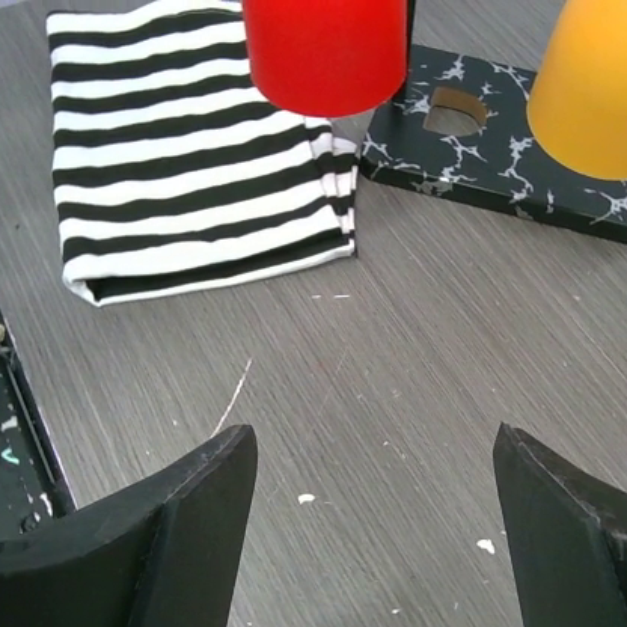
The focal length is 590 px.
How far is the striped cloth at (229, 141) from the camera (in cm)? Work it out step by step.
Real size ≈ 20.1 cm
Edge pixels: (53, 161), (330, 130)
Apparent size = √((330 − 53)² + (161 − 130)²) = 279 px
Depth = focal length × real size ÷ apparent size = 590 × 20.1 ÷ 279 = 42.5 cm
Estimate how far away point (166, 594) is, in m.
0.090
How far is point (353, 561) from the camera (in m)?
0.328
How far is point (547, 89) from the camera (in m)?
0.289
